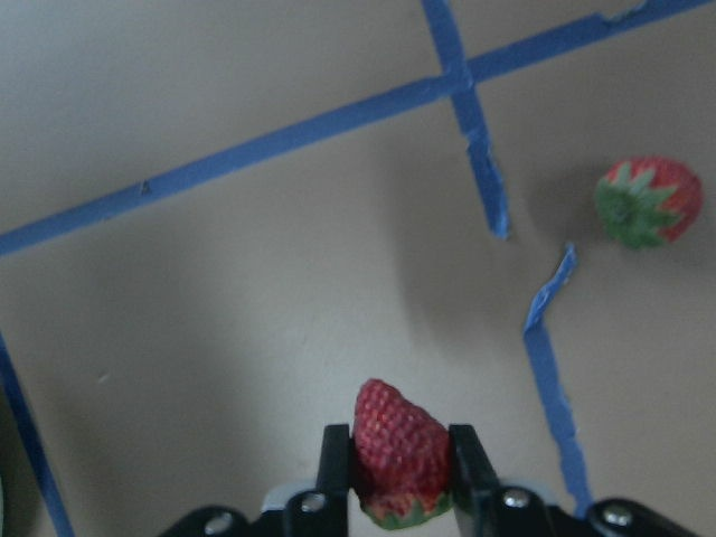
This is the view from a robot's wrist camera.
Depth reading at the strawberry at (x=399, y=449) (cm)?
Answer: 14.1
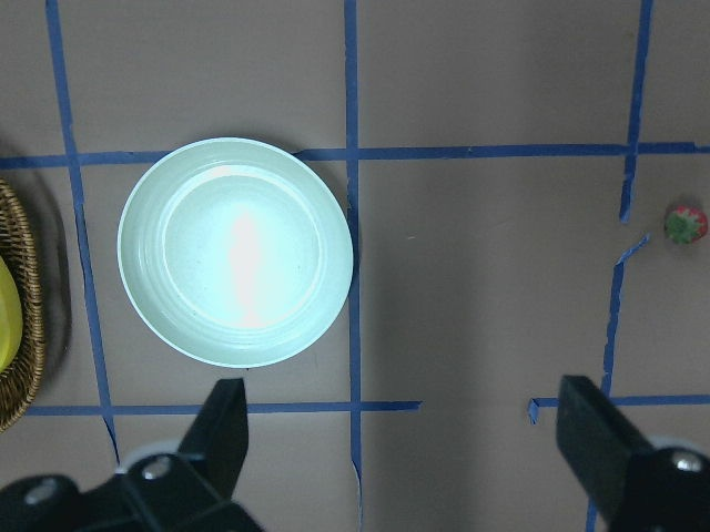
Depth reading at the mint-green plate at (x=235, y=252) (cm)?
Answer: 45.5
